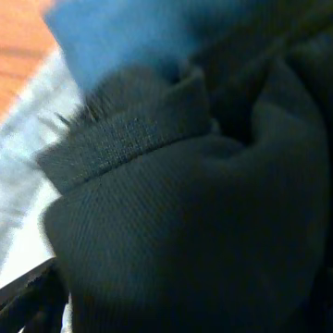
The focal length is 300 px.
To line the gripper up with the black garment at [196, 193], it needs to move 0.3 centimetres right.
